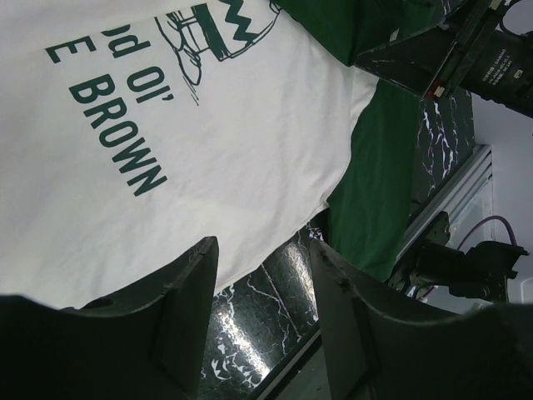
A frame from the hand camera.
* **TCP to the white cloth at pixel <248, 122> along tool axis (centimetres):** 18
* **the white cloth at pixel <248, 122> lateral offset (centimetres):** left 2
